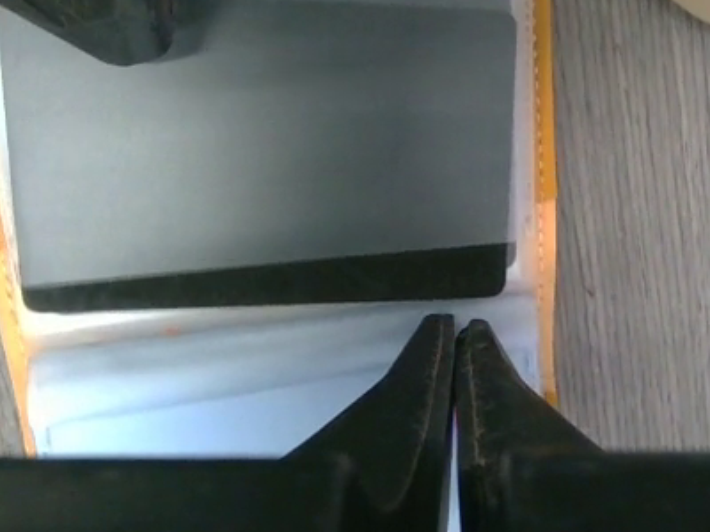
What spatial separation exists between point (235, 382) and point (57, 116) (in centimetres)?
5.5

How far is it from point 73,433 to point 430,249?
7.2 centimetres

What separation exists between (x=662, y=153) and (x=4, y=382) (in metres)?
0.14

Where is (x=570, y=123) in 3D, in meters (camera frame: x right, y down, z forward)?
(0.044, -0.029, 0.150)

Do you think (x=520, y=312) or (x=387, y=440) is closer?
(x=387, y=440)

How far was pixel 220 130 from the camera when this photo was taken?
5.37 inches

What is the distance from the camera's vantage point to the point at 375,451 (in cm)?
8.3

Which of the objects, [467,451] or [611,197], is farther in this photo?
[611,197]

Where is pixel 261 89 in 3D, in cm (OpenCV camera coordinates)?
(-1.6, -3.1, 13.6)

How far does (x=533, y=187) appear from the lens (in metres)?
0.15

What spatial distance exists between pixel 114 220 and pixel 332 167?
1.50 inches

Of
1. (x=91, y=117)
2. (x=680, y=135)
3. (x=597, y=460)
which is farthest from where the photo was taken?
(x=680, y=135)

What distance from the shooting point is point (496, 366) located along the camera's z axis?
112 millimetres

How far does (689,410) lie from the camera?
0.17 m

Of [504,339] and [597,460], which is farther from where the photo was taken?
[504,339]

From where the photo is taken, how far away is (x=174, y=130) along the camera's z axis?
0.444 ft

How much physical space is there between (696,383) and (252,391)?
9.9 cm

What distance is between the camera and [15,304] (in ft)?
0.47

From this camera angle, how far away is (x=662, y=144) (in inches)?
6.05

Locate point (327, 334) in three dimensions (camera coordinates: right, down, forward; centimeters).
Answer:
(-0.5, 1.3, 14.7)

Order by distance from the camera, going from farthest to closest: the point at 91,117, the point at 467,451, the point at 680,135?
the point at 680,135 → the point at 91,117 → the point at 467,451

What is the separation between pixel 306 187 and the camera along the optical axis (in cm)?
14.0

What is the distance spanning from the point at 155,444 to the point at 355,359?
39 millimetres
